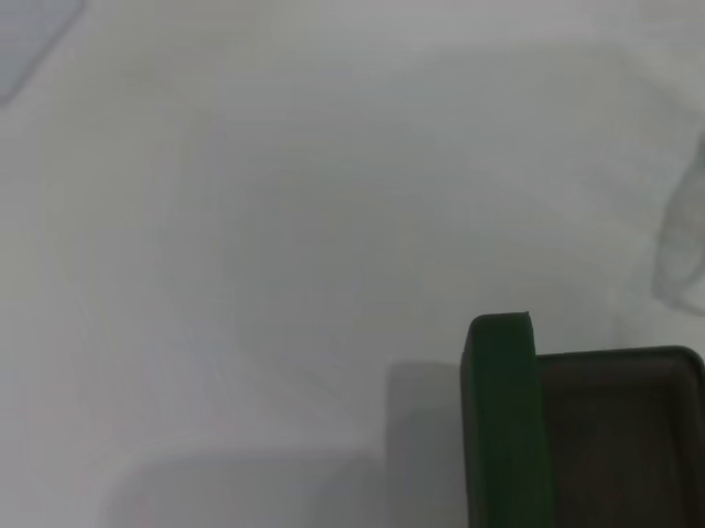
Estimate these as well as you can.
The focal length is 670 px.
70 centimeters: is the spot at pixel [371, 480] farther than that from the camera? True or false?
false

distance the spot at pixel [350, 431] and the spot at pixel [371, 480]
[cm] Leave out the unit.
2.2

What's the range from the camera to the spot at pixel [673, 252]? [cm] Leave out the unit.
29.6

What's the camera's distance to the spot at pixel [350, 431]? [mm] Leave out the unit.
296

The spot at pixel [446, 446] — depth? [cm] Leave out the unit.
28.7

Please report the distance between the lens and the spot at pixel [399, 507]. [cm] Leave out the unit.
28.2

